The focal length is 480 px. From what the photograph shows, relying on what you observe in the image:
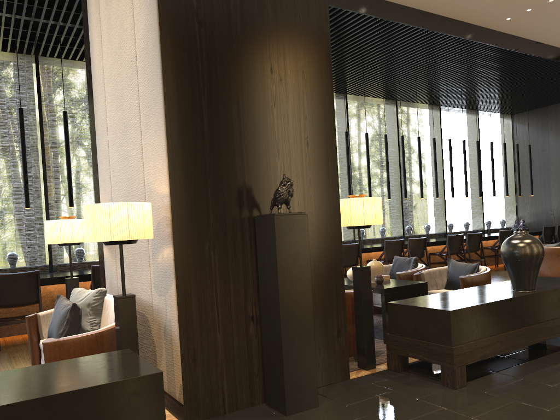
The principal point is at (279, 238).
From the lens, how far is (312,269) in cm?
335

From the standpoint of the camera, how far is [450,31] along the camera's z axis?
290 inches

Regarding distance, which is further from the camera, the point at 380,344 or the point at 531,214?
the point at 531,214

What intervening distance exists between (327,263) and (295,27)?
1.64 m

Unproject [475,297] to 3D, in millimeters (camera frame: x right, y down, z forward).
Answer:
(1464, 442, 3625)

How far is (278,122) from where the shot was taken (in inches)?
127

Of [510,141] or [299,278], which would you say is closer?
[299,278]

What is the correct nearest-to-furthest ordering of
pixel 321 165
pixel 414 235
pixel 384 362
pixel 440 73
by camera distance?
pixel 321 165, pixel 384 362, pixel 440 73, pixel 414 235

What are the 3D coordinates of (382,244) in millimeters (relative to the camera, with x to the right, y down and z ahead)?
(2061, 110, 9729)

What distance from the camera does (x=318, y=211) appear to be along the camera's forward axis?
3386mm

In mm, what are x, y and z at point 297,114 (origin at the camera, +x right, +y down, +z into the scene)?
(118, -847, 3303)

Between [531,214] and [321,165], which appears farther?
[531,214]

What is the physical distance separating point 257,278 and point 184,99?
1191 millimetres

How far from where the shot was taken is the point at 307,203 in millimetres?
3338

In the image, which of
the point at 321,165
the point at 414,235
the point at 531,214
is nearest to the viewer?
the point at 321,165

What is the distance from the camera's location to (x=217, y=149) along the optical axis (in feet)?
9.79

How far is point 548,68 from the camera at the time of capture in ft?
30.9

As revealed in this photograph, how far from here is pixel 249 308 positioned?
10.1 ft

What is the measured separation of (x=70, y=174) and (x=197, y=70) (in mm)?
4138

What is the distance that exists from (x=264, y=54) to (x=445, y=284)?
3398 mm

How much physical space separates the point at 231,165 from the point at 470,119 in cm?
1164

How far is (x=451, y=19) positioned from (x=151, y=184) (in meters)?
6.23

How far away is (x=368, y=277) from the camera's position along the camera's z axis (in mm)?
3728
